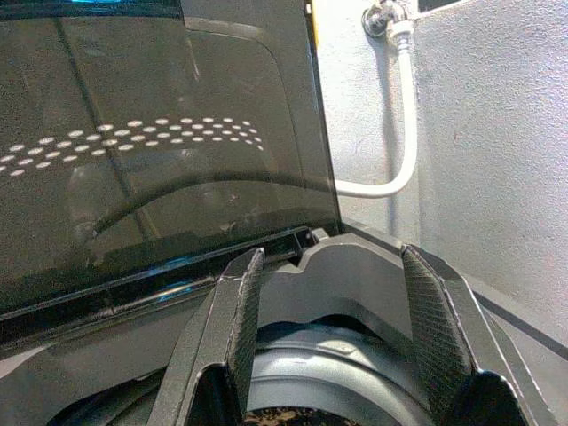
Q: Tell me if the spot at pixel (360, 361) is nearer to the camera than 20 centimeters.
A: No.
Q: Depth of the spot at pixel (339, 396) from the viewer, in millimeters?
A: 430 millimeters.
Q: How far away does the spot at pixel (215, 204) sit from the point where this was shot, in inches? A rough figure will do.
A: 15 inches.
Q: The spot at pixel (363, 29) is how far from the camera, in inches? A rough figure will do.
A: 24 inches.
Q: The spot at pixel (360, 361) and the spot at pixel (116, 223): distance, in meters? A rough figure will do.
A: 0.30 meters.
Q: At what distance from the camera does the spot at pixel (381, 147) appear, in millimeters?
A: 677 millimeters.
